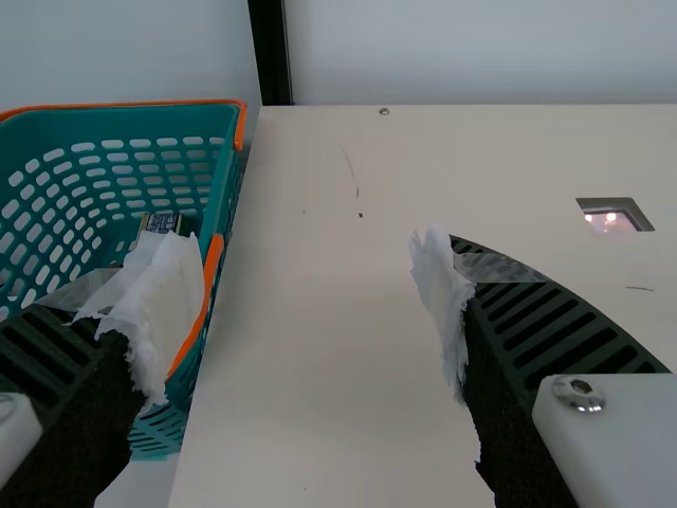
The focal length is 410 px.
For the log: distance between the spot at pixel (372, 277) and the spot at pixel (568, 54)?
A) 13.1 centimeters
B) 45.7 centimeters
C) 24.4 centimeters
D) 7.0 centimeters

B) 45.7 centimeters

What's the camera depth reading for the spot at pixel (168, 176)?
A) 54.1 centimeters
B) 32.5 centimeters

A) 54.1 centimeters

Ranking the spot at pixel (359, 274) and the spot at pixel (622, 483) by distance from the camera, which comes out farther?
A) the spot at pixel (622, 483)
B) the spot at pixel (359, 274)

B) the spot at pixel (359, 274)

